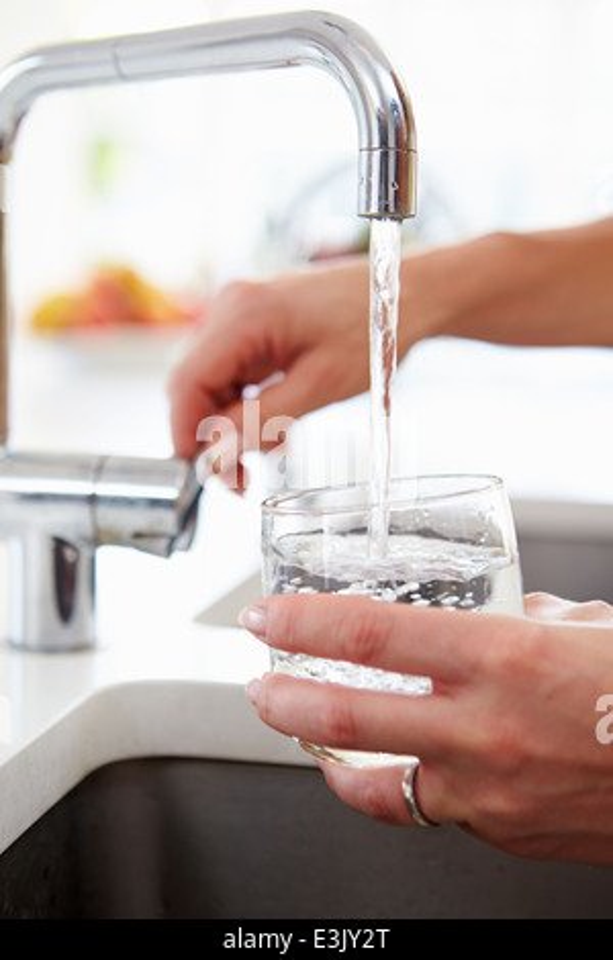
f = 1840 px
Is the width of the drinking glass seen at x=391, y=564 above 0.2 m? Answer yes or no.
No.
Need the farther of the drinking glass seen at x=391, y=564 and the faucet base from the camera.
The faucet base.
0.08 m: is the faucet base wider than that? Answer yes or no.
No.
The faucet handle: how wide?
0.042 m.
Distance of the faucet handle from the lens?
0.751 m.
